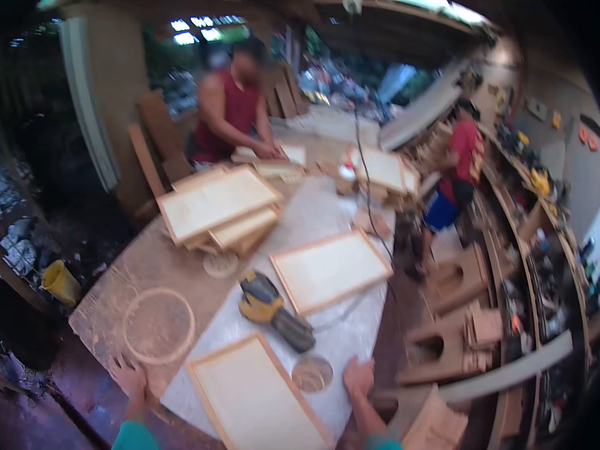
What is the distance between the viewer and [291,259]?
790 mm

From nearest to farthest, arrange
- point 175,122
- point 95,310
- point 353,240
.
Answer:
point 95,310 → point 353,240 → point 175,122

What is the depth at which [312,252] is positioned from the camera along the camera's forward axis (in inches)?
32.48

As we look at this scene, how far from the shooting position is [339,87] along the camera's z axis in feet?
21.514

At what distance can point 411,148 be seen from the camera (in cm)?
273.7

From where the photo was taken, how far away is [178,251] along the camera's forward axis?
762 mm

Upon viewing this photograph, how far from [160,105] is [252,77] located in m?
0.882

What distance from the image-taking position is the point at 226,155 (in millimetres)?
1184

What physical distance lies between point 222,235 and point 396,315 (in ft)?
4.608

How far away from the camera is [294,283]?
724 mm

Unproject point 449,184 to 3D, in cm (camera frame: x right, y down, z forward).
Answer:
(111.8, -30.4, 144.1)

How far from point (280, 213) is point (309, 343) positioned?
0.469 m

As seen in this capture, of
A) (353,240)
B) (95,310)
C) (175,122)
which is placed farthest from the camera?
(175,122)

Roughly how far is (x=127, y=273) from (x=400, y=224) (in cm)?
187.5

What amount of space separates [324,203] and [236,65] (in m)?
0.901

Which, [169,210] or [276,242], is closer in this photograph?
[169,210]

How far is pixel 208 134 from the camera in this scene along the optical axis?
1.167 metres

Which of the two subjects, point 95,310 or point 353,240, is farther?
point 353,240

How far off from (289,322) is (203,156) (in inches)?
42.17

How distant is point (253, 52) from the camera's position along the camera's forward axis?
1002 mm

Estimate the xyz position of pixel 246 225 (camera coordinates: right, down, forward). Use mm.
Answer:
(-167, 1, 715)

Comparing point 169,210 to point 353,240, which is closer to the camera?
point 169,210

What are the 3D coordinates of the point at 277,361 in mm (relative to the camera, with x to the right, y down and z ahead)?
(-50, 362, 536)
